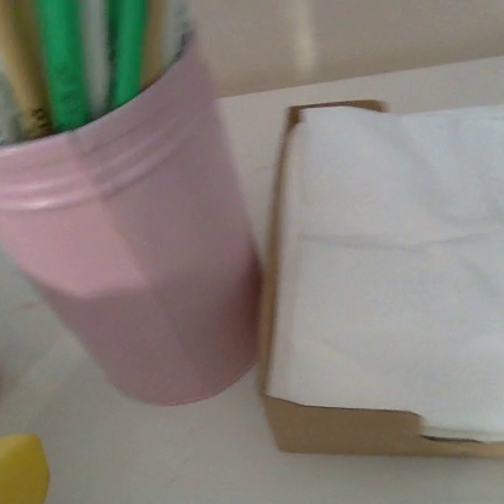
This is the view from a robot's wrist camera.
Q: Tell me the along-axis distance from the gripper's tips to the napkin box located at (459,279).
(A) 5.0 inches
(B) 8.5 inches
(C) 2.9 inches
A: A
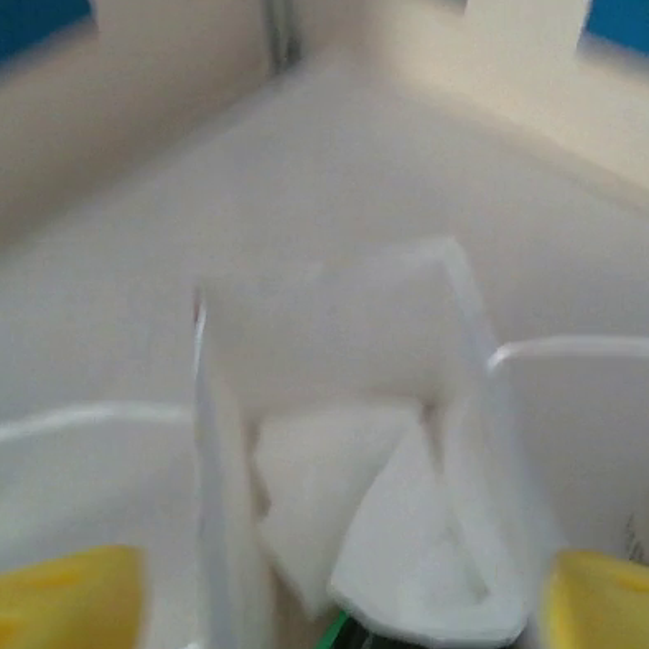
Q: Tell me the along-axis distance from the gripper's tips to the gift bag located at (340,323).
(A) 16.4 inches
(B) 8.1 inches
A: B
